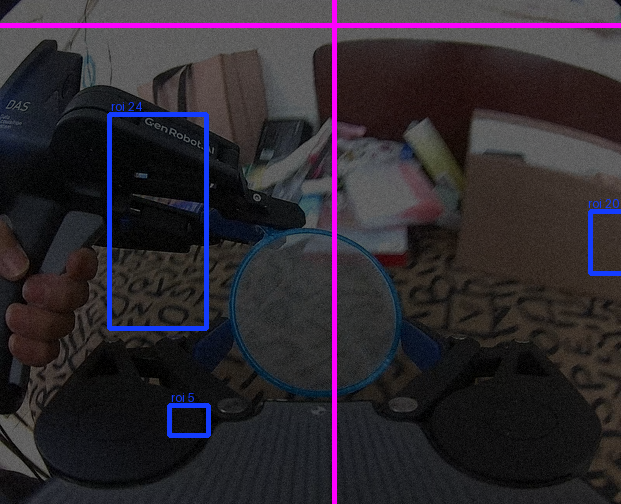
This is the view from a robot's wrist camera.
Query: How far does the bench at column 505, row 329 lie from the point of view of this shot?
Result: about 19.2 centimeters
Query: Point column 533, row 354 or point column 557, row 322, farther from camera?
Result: point column 557, row 322
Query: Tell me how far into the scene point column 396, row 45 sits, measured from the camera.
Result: about 38.8 centimeters
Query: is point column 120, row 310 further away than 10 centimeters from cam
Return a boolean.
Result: true
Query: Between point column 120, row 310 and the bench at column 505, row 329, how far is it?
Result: about 37.0 centimeters
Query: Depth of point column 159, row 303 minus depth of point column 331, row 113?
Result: about -24.9 centimeters
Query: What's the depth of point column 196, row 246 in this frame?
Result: about 35.0 centimeters
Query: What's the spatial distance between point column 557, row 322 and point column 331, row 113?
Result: about 49.8 centimeters
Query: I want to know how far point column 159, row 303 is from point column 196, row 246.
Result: about 10.6 centimeters
